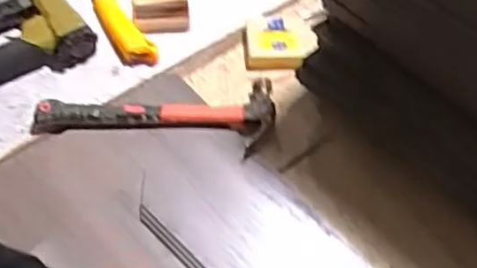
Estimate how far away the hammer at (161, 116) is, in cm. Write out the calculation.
Opposite edges: (31, 133), (276, 109)
Real span across the view ≈ 27.7 cm
Apparent span = √((276 - 31)² + (133 - 109)²) = 246 px
Focal length ≈ 640 px
Depth = focal length · real span / apparent span = 640 · 27.7 / 246 = 72.1 cm
